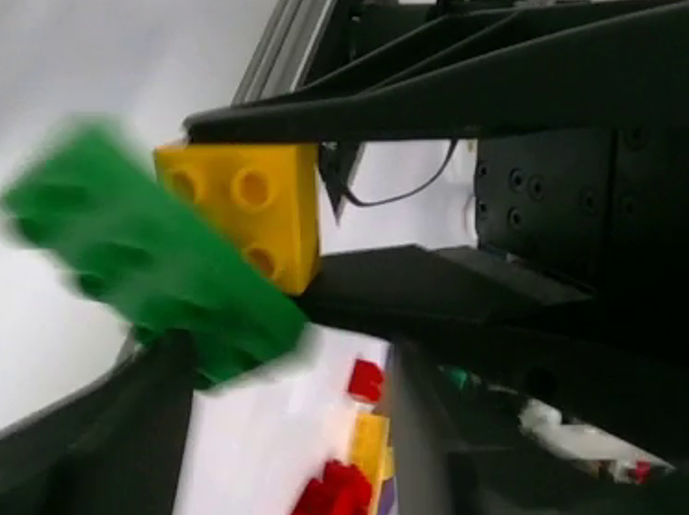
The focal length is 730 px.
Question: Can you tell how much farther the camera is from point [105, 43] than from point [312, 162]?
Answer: 14.0 centimeters.

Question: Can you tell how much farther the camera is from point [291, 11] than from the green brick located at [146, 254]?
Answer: 30.9 centimeters.

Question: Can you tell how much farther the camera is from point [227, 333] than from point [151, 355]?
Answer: 2.3 centimeters.

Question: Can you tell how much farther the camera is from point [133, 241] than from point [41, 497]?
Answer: 6.8 centimeters.

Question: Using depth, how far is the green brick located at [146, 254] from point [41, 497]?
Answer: 7.6 centimeters.

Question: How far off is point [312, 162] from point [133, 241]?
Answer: 4.4 centimeters.

